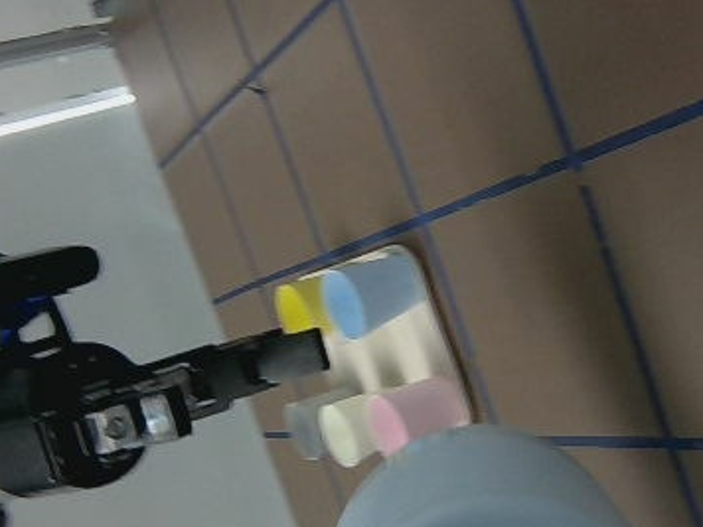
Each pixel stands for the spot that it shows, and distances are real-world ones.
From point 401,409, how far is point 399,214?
20.0 centimetres

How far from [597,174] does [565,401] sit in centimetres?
22.8

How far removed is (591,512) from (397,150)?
0.786 metres

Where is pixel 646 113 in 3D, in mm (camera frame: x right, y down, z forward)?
(204, -104, 624)

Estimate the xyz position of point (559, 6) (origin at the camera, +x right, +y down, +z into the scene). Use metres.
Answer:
(0.151, -0.186, 0.663)

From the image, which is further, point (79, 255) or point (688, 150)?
point (688, 150)

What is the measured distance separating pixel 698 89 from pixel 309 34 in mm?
503

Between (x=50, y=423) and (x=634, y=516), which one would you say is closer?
(x=50, y=423)

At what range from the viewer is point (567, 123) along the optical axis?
0.695 m

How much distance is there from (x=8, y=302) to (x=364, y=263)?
50.4cm

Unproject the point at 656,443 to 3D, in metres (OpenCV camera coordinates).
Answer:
(0.248, 0.146, 0.727)

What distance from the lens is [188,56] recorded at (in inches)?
50.64

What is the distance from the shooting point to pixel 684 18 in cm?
57.3

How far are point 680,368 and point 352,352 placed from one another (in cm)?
53.6

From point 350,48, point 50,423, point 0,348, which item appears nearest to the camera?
point 50,423

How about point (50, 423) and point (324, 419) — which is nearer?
point (50, 423)

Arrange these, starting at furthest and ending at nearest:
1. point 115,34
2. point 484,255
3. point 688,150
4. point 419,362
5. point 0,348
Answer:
1. point 115,34
2. point 419,362
3. point 484,255
4. point 688,150
5. point 0,348

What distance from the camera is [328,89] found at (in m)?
0.988

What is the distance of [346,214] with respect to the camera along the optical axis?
3.449 ft

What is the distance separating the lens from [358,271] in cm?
92.4

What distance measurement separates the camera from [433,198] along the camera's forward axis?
0.886m

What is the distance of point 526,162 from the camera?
75.2 cm

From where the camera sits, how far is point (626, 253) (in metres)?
0.685
